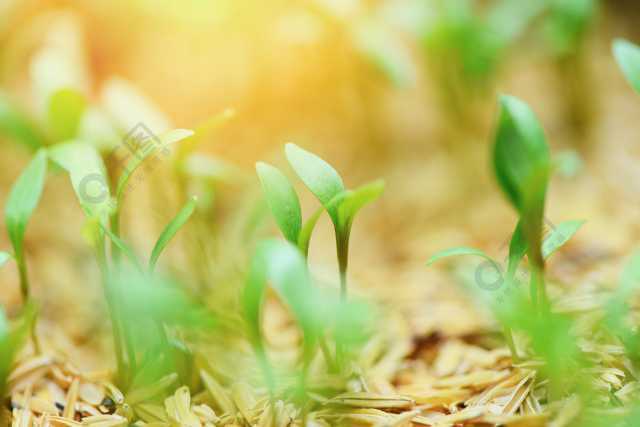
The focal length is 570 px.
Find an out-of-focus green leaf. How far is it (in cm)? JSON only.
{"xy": [522, 156], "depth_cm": 8.9}
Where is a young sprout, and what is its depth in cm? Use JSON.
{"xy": [529, 203], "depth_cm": 8.1}
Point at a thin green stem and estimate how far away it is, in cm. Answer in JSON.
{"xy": [122, 301], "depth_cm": 8.8}
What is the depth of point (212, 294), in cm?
12.1
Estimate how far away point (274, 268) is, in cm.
6.8
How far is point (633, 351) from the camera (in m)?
0.08
